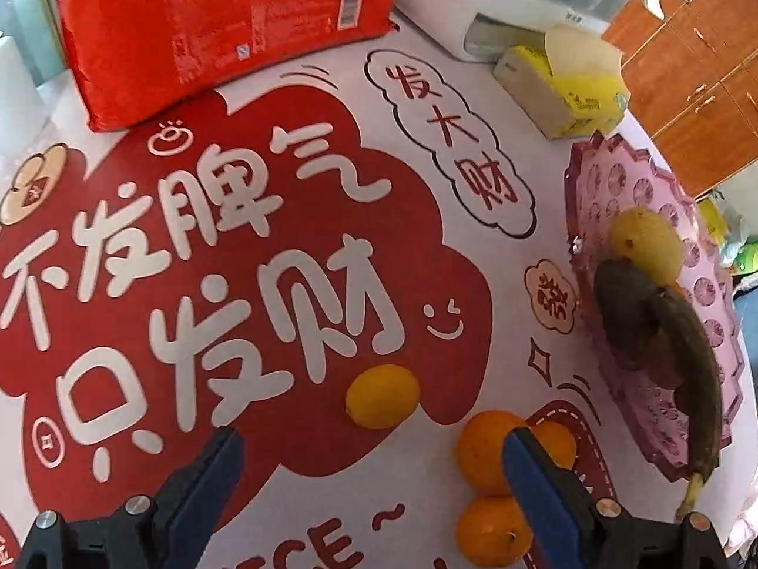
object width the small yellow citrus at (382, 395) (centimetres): 4
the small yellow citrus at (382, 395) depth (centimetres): 17
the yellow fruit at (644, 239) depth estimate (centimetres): 20
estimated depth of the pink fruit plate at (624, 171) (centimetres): 23
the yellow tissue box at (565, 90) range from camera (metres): 0.24
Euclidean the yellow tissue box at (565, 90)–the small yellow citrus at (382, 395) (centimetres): 32
